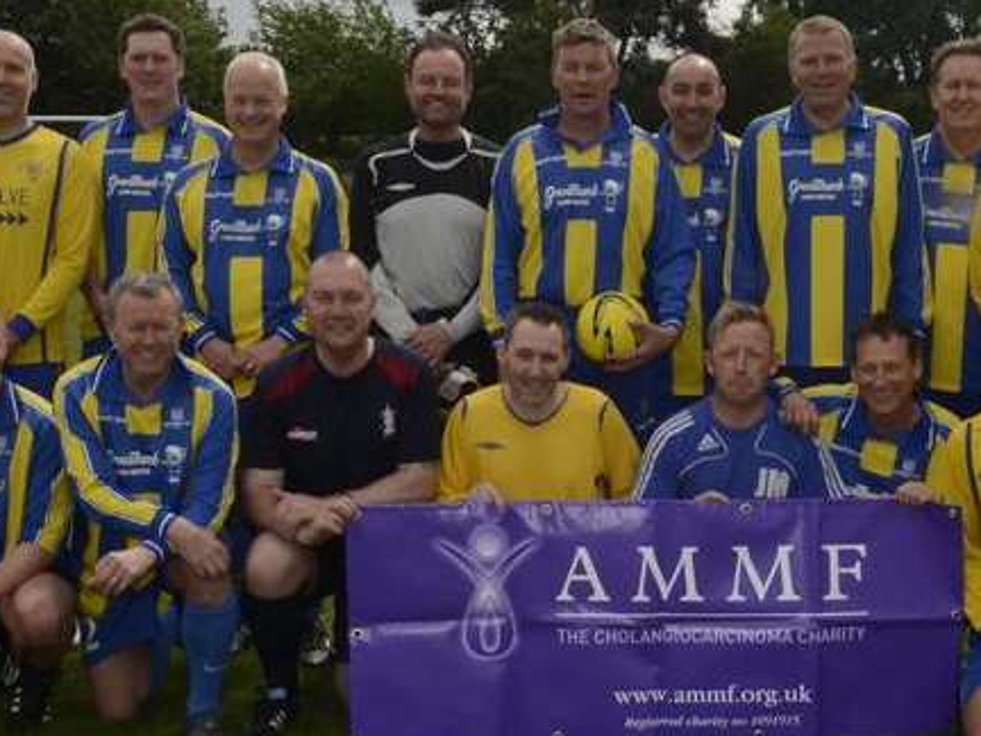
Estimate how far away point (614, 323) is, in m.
5.152
